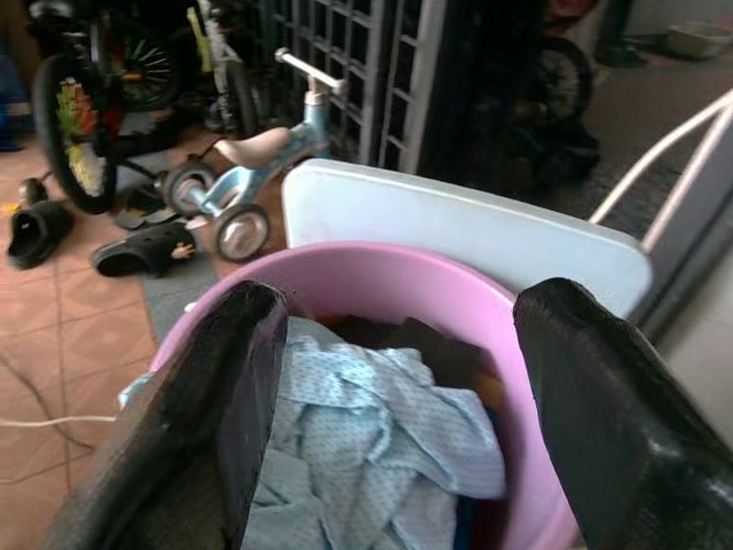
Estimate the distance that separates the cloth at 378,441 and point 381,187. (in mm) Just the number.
250

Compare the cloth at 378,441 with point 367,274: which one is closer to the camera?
cloth at 378,441

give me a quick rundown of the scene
The gripper's two dark fingers are over a round tub holding fabric, with a pale board propped behind it. Further back there's a tiled floor with shoes, a small ride-on toy and some bikes near a metal gate.

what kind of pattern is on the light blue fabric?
It has a repeating pattern of small, darker marks scattered over the light blue.

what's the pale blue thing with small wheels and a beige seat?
It's a small child's ride-on bike or trike.

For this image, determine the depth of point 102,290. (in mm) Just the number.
1215

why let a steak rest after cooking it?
Resting helps the meat hold on to its juices, so less runs out when you cut it.

